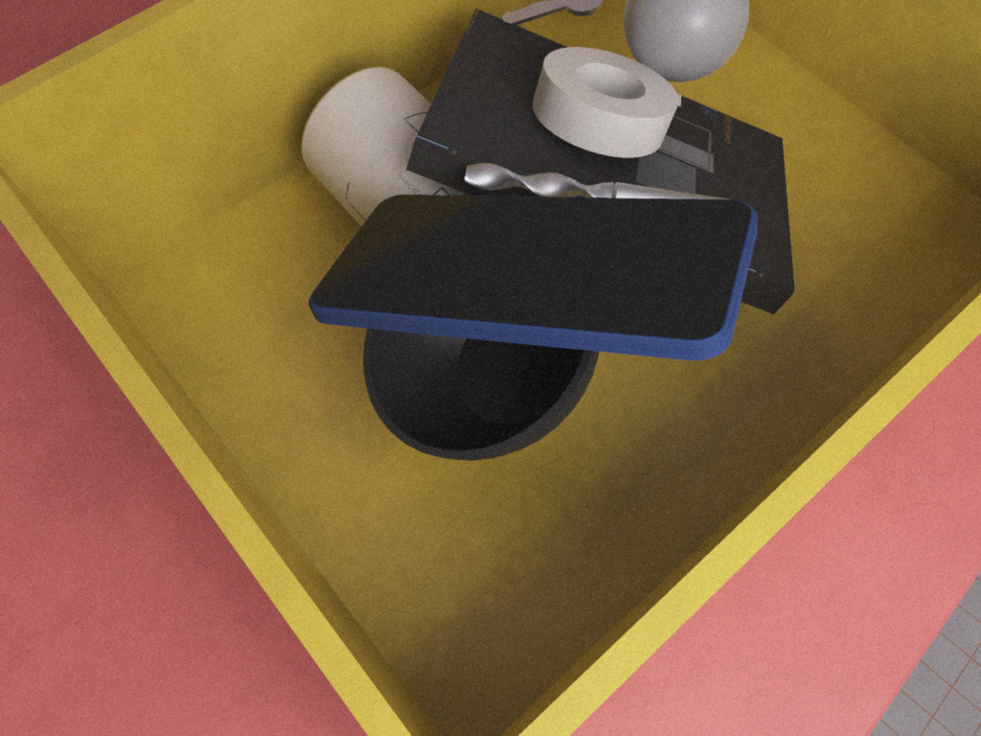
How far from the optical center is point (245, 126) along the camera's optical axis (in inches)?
14.74

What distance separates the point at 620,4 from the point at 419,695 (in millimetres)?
403

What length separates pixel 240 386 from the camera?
1.206ft

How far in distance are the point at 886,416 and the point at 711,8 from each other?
19.7 centimetres

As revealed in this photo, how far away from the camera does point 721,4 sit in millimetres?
335

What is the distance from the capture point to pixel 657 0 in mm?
339

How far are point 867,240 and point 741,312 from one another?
83 mm

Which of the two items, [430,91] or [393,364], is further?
[430,91]

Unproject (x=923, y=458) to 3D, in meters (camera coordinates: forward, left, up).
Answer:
(0.358, -0.200, -0.042)

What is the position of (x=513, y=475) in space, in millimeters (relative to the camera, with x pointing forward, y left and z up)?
(350, -10, -49)

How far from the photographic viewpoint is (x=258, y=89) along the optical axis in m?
0.363

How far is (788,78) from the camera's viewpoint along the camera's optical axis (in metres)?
0.449

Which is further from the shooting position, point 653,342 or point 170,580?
point 170,580

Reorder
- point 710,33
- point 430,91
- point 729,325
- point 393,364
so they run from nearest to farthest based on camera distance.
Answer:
1. point 729,325
2. point 393,364
3. point 710,33
4. point 430,91

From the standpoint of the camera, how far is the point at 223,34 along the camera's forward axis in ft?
1.080

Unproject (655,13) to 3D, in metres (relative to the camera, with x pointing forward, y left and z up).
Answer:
(0.340, -0.073, 0.156)

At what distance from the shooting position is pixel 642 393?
0.367 metres

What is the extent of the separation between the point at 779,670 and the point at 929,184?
27.2 cm

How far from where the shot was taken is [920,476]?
0.354 meters

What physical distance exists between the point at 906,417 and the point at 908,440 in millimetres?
12

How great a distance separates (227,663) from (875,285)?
13.89 inches

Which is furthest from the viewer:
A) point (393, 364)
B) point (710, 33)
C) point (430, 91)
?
point (430, 91)
